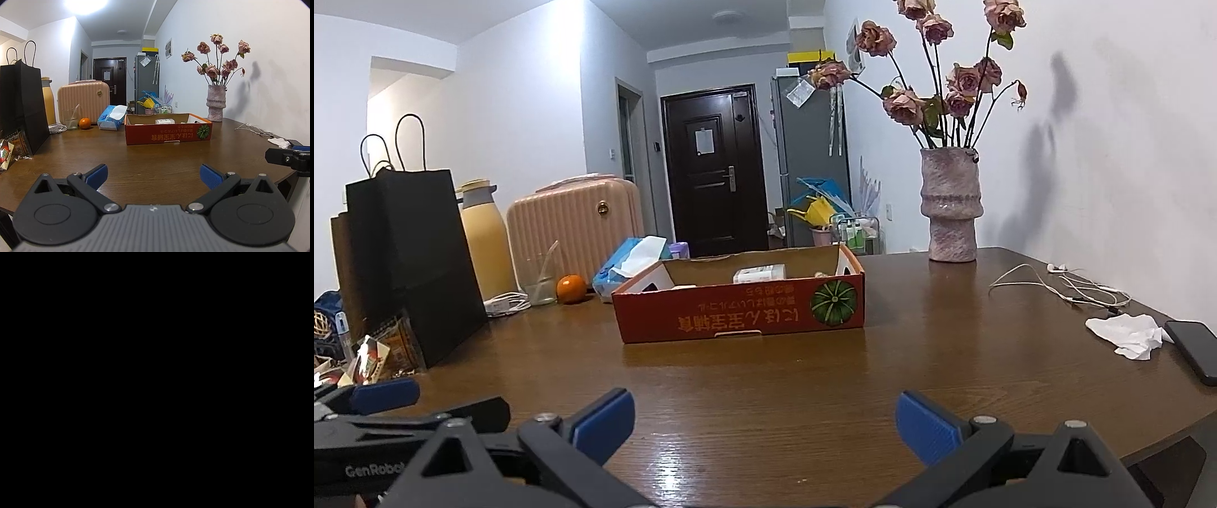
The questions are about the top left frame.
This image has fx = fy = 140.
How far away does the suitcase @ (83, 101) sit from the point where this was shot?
about 70.4 cm

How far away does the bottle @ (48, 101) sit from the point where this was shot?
about 66.9 cm

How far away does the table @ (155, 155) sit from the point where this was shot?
about 41.6 cm

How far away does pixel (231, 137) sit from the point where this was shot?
about 58.5 cm

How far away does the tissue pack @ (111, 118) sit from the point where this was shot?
about 62.3 cm

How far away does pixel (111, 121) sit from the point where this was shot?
about 63.5 cm

